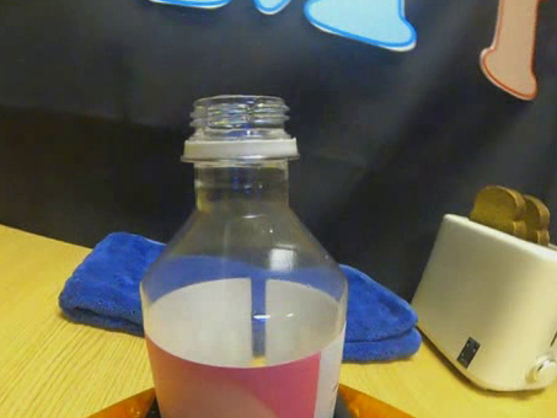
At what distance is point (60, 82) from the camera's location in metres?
0.392

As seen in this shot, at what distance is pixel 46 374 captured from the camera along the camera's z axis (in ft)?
0.671

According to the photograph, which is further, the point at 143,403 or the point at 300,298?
the point at 143,403

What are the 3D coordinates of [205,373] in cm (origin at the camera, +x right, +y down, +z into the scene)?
(-1.7, 4.5, 8.4)

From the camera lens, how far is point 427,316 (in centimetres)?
43.4

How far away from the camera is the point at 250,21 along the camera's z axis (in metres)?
0.427

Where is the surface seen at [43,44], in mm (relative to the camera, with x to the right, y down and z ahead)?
(-284, -236, 375)

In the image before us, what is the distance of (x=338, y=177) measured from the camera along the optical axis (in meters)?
0.490

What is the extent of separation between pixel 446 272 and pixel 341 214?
0.526ft

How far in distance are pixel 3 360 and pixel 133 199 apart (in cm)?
27.9

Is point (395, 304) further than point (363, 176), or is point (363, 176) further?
point (363, 176)

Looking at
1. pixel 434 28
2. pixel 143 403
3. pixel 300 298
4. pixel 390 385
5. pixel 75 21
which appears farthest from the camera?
pixel 434 28

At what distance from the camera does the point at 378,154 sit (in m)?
0.496

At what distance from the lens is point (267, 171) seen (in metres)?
0.096

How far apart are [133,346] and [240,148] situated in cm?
25.6

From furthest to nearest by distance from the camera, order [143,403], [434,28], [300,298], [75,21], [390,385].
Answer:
[434,28] → [75,21] → [390,385] → [143,403] → [300,298]

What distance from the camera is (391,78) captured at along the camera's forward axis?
48.2 centimetres

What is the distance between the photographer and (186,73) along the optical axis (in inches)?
16.67

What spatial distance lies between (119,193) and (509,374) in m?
0.482

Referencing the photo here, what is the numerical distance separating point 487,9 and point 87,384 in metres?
0.767

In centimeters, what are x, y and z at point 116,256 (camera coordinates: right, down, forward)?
(-16.6, 5.5, 37.1)

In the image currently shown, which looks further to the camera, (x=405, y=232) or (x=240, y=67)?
(x=405, y=232)

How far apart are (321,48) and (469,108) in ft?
0.815
